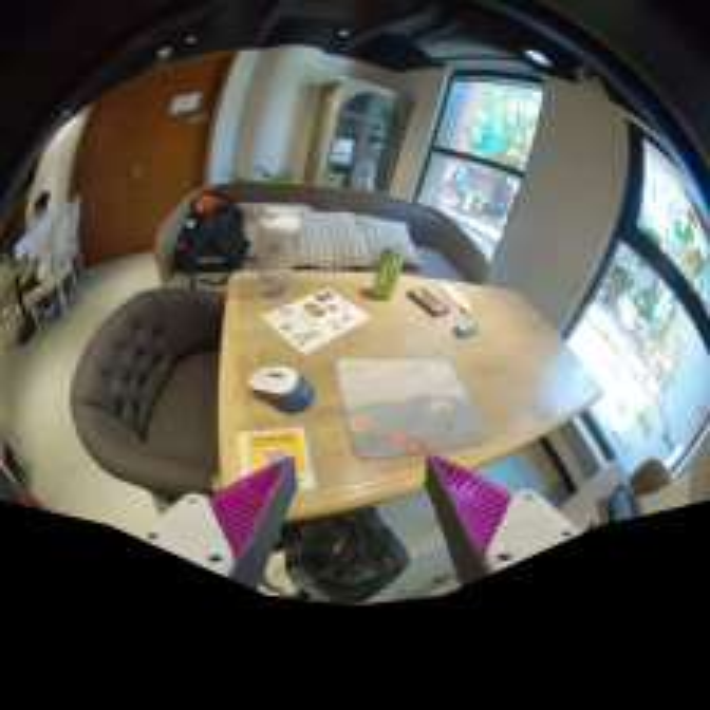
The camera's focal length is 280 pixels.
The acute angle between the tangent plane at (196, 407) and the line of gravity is 90°.
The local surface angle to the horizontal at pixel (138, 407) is 73°.
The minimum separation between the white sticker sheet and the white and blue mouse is 10 cm.
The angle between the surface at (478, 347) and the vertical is 90°.
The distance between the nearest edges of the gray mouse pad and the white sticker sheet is 5 cm.
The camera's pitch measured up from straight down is 48°.
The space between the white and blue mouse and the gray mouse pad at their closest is 6 cm.
